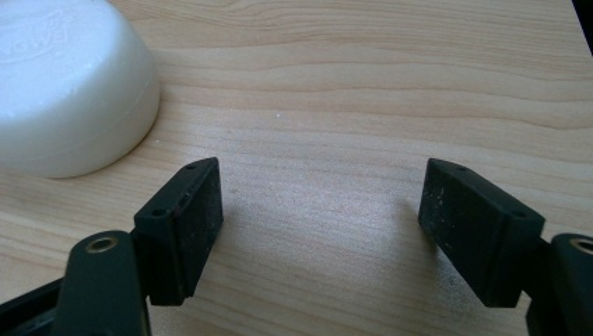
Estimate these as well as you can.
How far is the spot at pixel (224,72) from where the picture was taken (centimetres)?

13.8 centimetres

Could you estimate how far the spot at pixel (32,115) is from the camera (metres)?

0.086 metres

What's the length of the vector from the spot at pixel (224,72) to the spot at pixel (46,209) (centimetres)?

8.7 centimetres

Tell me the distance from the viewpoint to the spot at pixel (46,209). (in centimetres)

10.7 centimetres

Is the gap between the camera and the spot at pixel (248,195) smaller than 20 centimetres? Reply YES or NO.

YES

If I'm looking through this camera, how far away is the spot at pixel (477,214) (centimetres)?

6.9 centimetres

